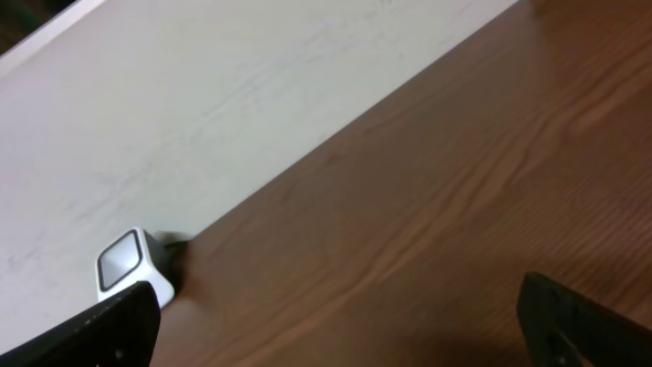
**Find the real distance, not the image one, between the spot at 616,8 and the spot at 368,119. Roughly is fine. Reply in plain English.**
The 3D distance between the spot at 616,8 and the spot at 368,119 comes to 347 millimeters.

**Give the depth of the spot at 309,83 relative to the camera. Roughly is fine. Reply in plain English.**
From where the picture was taken, the spot at 309,83 is about 585 millimeters away.

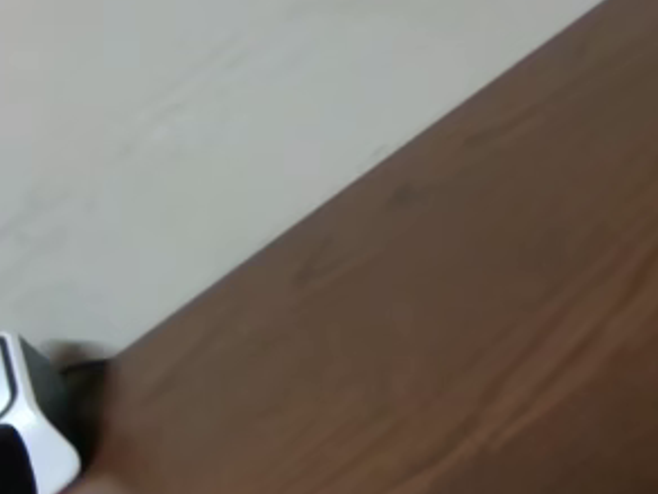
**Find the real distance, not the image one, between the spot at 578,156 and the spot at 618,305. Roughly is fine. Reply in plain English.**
The 3D distance between the spot at 578,156 and the spot at 618,305 comes to 144 millimeters.

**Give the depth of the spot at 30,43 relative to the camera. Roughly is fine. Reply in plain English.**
From where the picture was taken, the spot at 30,43 is about 553 millimeters away.

